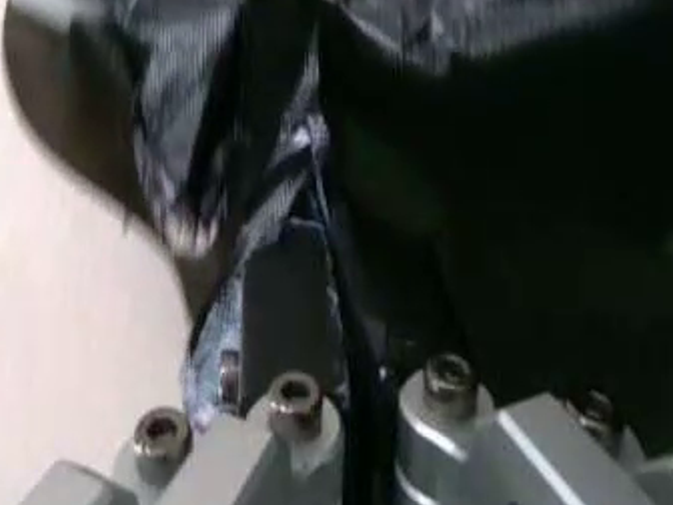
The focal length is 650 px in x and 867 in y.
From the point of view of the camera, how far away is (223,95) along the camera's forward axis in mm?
130

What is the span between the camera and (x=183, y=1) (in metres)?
0.13

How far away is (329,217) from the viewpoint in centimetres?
12.5

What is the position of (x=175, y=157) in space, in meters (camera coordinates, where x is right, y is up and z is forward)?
(-0.034, 0.015, 0.132)

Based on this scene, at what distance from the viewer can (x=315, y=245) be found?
4.77 inches

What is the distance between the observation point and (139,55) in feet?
0.43

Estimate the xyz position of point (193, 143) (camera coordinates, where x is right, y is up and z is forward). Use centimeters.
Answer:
(-3.0, 1.7, 13.0)

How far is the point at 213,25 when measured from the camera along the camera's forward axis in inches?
5.08

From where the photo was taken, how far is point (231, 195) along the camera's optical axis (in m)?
0.13

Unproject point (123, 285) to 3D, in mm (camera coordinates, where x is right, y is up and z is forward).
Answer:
(-88, -10, 258)

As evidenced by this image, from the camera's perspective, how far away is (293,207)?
4.96 inches

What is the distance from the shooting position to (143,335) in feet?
0.88

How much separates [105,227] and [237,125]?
5.31 inches
